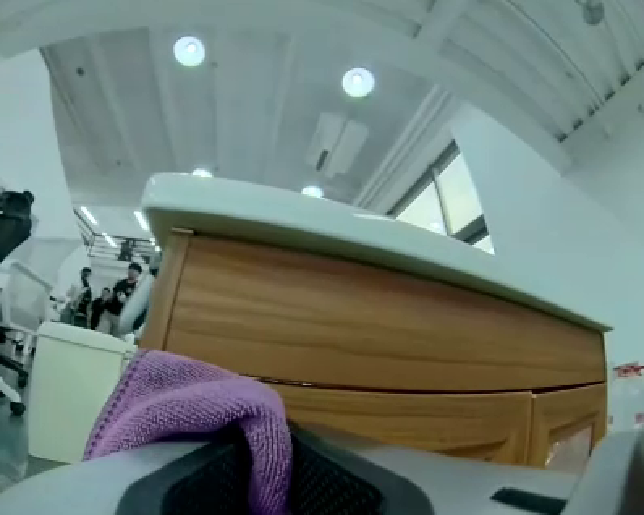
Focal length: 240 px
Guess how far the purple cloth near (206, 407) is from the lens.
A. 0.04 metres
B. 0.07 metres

B.

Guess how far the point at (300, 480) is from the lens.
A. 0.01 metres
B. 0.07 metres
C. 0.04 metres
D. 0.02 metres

B.

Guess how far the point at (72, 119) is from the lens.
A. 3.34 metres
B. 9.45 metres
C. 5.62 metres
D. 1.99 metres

A.

